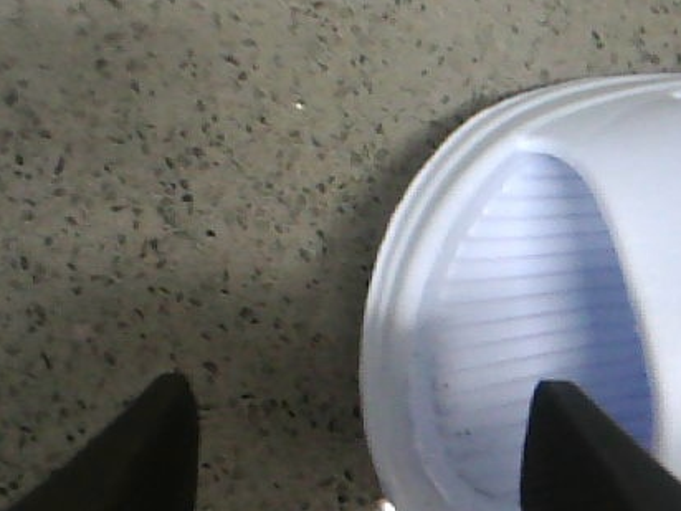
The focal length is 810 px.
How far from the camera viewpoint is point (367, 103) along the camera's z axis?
0.183 m

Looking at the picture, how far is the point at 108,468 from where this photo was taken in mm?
87

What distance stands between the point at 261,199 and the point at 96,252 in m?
0.036

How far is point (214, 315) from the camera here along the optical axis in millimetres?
174

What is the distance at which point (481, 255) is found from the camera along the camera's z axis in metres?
0.162

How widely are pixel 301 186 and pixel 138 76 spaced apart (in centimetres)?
4.2

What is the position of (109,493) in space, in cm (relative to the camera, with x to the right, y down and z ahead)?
(-2.2, 2.3, 8.3)

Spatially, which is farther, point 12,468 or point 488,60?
point 488,60

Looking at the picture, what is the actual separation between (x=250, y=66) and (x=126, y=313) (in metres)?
0.059

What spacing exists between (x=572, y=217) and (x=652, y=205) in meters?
0.020

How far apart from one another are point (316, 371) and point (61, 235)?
0.060 m

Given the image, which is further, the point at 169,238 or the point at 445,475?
the point at 169,238

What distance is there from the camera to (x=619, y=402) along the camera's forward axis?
0.155 meters

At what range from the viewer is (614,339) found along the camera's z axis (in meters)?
0.159

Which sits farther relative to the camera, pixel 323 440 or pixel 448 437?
pixel 323 440

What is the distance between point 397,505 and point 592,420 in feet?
0.194

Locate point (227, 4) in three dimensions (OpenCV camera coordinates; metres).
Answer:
(-0.025, -0.056, 0.179)

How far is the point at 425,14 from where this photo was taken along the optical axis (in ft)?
0.611

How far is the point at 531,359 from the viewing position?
0.531 ft

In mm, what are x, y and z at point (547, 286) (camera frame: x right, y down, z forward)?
(42, 6, 164)

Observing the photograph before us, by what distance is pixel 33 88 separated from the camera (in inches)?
6.74
